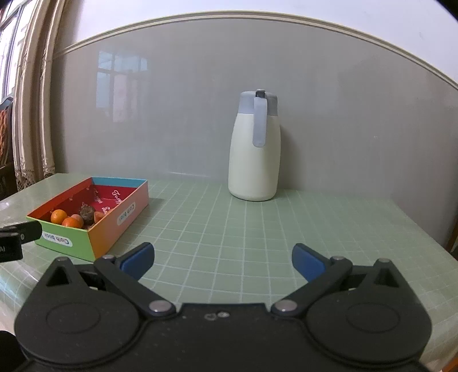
Question: If someone meant to list the orange at pixel column 59, row 215 and the white jug from left to right but mistakenly went right to left, which would they name first, the white jug or the orange at pixel column 59, row 215?
Answer: the white jug

Question: If the image were flipped only top to bottom, which side of the white jug would the orange at pixel column 59, row 215 be on, left or right?
Answer: left

